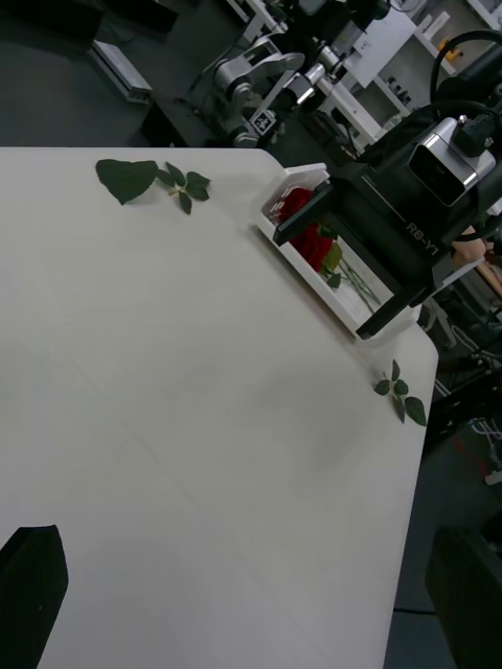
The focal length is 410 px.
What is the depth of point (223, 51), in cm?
432.1
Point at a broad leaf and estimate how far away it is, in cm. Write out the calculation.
Position in the image: (124, 182)
Endpoints: (101, 181), (152, 183)
Size in pixels = √((152 − 101)² + (183 − 181)²) = 51 px
Physical size ≈ 7.1 cm
Distance = focal length × physical size / size in pixels = 410 × 7.1 / 51 = 57.1 cm
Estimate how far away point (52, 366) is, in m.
0.38
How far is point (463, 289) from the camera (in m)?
3.48
